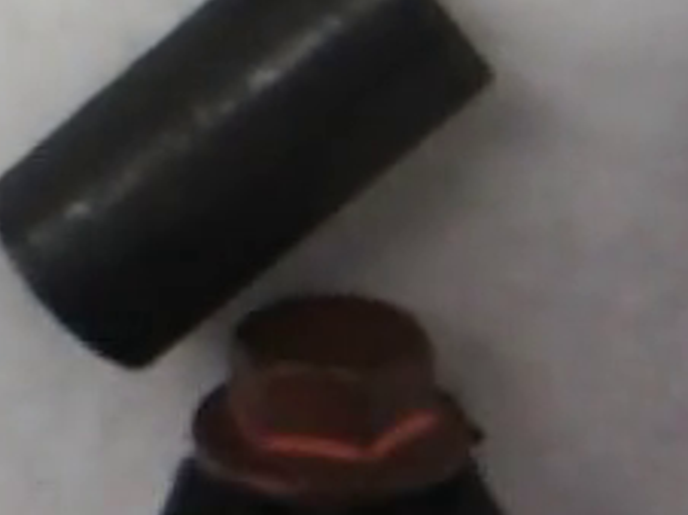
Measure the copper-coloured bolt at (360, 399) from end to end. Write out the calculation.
Actual span ~ 1.7 cm
Edge pixels: (211, 399), (449, 399)
Apparent span = 449 - 211 = 238 px
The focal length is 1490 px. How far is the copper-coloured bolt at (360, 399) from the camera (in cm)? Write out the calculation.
Distance = focal length * actual span / apparent span = 1490 * 1.7 / 238 = 10.6 cm
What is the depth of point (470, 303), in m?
0.119
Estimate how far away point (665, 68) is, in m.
0.116
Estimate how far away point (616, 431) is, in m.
0.120
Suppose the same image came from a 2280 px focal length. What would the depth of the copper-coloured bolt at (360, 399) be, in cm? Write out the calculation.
Distance = focal length * actual span / apparent span = 2280 * 1.7 / 238 = 16.3 cm
